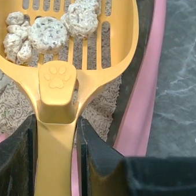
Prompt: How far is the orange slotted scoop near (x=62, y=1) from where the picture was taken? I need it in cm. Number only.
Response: 20.0

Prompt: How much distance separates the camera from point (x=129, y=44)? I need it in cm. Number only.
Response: 17.0

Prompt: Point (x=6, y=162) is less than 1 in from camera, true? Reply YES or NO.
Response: NO

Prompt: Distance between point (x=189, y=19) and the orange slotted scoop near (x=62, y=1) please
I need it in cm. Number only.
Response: 26.0

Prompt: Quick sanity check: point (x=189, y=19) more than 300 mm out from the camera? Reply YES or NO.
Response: YES

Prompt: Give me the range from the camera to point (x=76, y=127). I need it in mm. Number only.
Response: 129

